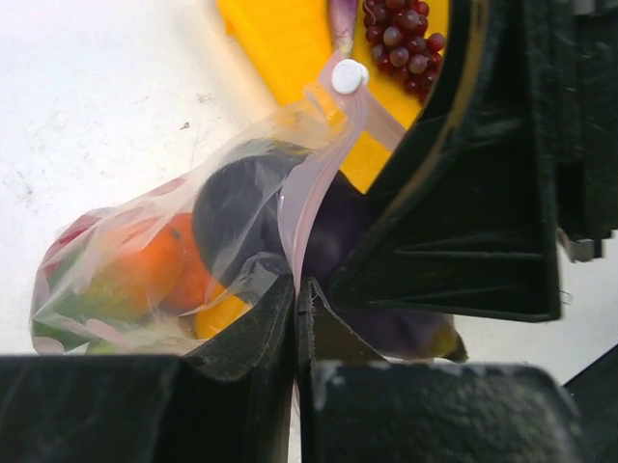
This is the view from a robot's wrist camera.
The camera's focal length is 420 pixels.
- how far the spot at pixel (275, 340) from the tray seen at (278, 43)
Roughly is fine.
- approx. 18 in
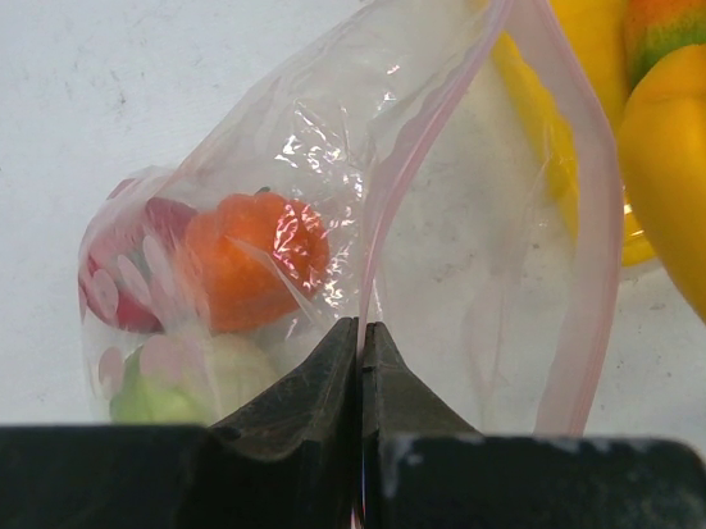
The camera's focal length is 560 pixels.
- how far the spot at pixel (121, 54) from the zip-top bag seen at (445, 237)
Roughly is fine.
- approx. 11 in
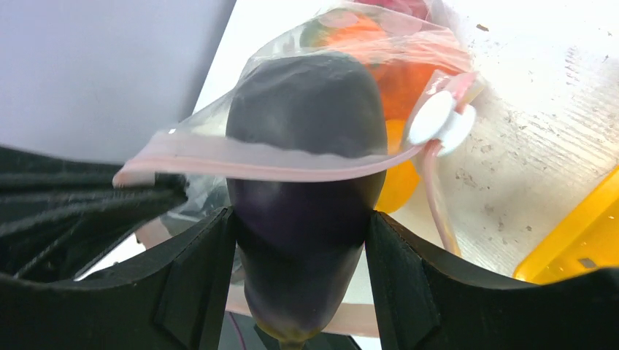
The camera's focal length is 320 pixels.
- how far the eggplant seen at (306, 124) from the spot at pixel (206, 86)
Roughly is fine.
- approx. 21 in
